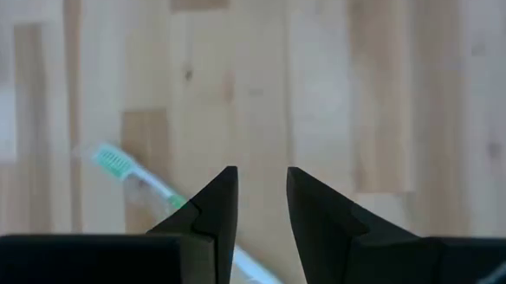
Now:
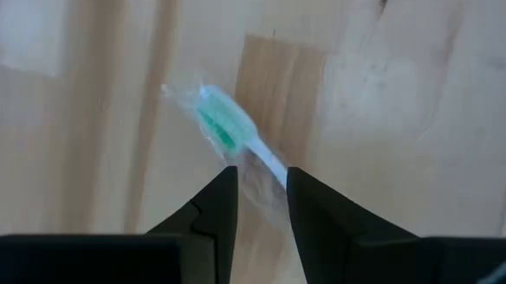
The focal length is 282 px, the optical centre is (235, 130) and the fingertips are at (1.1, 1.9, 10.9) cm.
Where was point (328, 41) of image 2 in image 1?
[164, 102]
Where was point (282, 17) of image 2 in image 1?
[137, 94]
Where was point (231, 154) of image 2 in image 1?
[120, 180]
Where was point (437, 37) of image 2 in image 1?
[221, 87]
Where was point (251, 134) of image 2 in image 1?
[132, 165]
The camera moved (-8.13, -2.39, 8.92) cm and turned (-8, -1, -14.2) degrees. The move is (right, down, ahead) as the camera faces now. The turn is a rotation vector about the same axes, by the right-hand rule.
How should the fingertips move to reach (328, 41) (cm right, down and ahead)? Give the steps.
Same point in image 1: (164, 102)
Lens distortion: small
Corrected for the turn = (164, 102) rotated by (8, 1, 14.2) degrees = (181, 45)
Parallax in x = 181 − 328 = -147 px
Pixels from centre = 181 − 235 = -54 px
Depth = (focal length × move right − pixels from centre × move ahead) ÷ parallax = (282 × (-8.13) − (-54) × 8.92) ÷ (-147) = (-2292.66 − (-481.68)) ÷ (-147) = -1810.98 ÷ (-147) = 12.3 cm
Right of the camera = (x − centre x) × depth ÷ focal length = (328 − 235) × 12.3 ÷ 282 = 4.1 cm
Down from the camera = (y − centre y) × depth ÷ focal length = (41 − 130) × 12.3 ÷ 282 = -3.9 cm
From the fingertips = (right, down, depth) − fingertips = (4.1, -3.9, 12.3) − (1.1, 1.9, 10.9) = (3.0, -5.8, 1.4) cm
If I closed now, would that point be between the fingertips? no
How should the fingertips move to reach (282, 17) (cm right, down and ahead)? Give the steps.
Same point in image 1: (137, 94)
Lens distortion: small
Corrected for the turn = (137, 94) rotated by (8, 1, 14.2) degrees = (156, 30)
Parallax in x = 156 − 282 = -126 px
Pixels from centre = 156 − 235 = -79 px
Depth = (focal length × move right − pixels from centre × move ahead) ÷ parallax = (282 × (-8.13) − (-79) × 8.92) ÷ (-126) = (-2292.66 − (-704.68)) ÷ (-126) = -1587.98 ÷ (-126) = 12.6 cm
Right of the camera = (x − centre x) × depth ÷ focal length = (282 − 235) × 12.6 ÷ 282 = 2.1 cm
Down from the camera = (y − centre y) × depth ÷ focal length = (17 − 130) × 12.6 ÷ 282 = -5.0 cm
From the fingertips = (right, down, depth) − fingertips = (2.1, -5.0, 12.6) − (1.1, 1.9, 10.9) = (1.0, -6.9, 1.7) cm
If I closed now, would that point be between the fingertips? no
